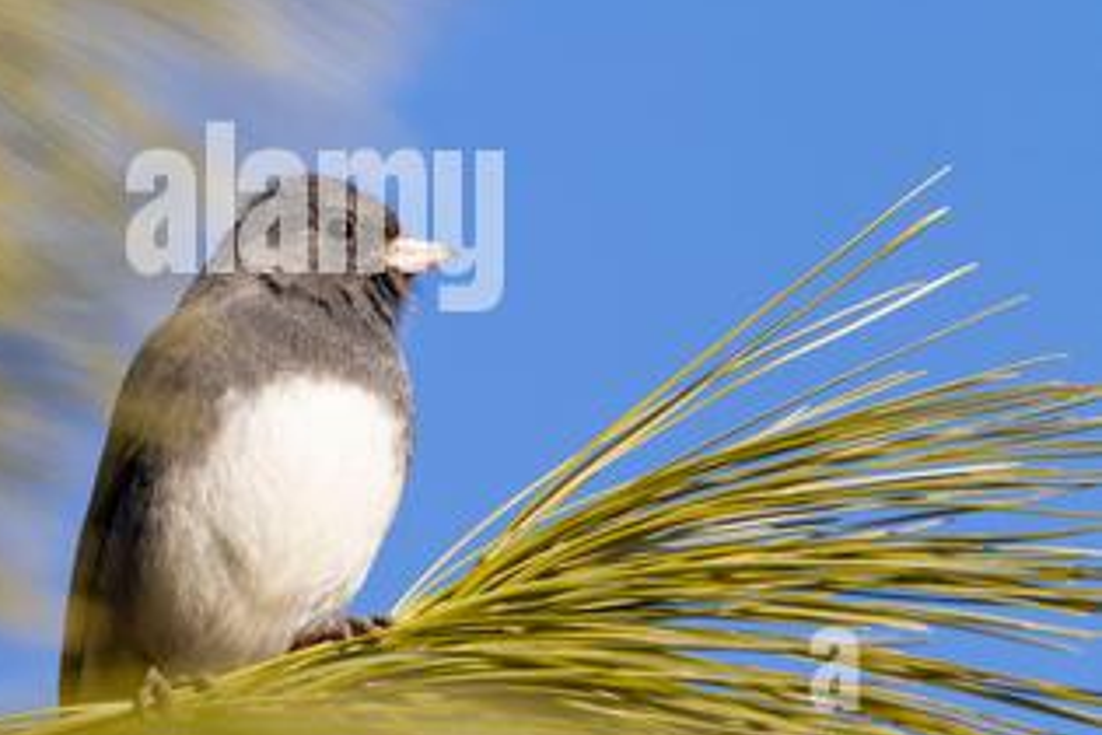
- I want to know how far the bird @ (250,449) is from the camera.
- The bird @ (250,449) sits about 61.2 cm away.
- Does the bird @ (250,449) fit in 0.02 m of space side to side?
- no
